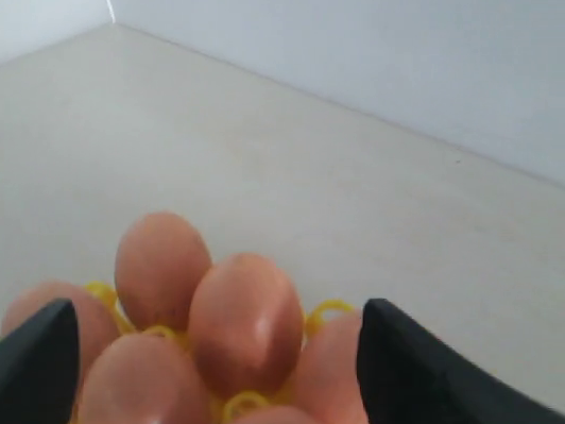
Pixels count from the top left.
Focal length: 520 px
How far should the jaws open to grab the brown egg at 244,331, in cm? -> 4.1
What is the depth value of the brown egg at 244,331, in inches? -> 6.9
